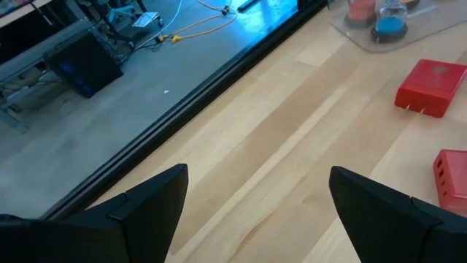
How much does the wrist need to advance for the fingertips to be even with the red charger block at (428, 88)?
0.147 m

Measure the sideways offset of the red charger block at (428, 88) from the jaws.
right: 0.189 m

